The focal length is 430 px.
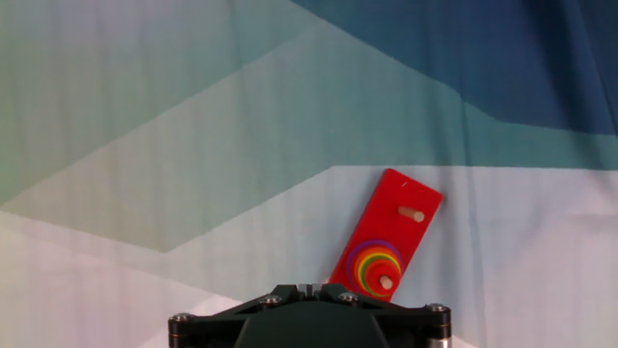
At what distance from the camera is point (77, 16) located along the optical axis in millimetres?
392

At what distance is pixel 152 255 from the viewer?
1.325 ft

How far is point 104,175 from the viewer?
399 mm

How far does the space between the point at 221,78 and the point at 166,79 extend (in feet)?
0.16

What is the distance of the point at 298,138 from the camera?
406 millimetres

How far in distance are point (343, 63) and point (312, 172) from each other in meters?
0.10

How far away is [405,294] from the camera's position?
0.42 metres

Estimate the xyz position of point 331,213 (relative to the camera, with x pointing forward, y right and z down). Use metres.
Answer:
(0.410, 0.018, 0.031)

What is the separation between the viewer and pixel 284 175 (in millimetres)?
407

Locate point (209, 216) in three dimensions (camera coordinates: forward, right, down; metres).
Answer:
(0.405, -0.096, 0.033)

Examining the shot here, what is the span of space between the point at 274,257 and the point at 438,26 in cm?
26.4

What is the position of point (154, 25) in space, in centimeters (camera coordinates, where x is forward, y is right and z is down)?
(39.6, -14.3, -13.9)

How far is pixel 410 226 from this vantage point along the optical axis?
0.40m

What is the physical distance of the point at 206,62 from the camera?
15.71 inches

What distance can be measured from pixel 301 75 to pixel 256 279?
195 millimetres

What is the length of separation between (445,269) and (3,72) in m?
0.44

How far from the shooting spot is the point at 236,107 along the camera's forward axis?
402 mm

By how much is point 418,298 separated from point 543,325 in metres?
0.12
